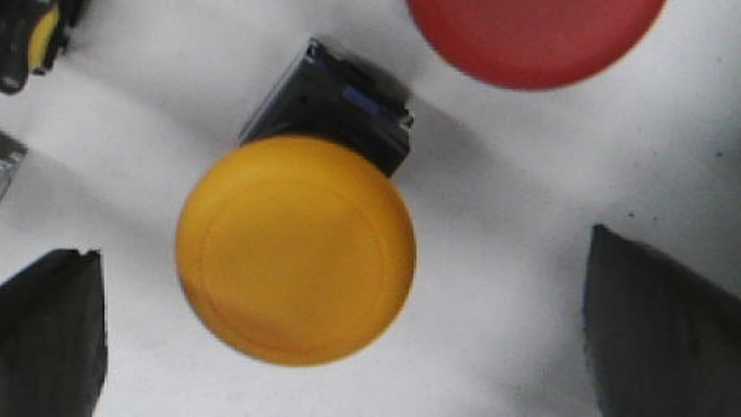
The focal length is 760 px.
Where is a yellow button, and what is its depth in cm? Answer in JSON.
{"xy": [295, 236], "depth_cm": 11.9}
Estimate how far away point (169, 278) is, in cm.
20.5
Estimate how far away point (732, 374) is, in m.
0.080
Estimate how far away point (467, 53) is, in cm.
11.0
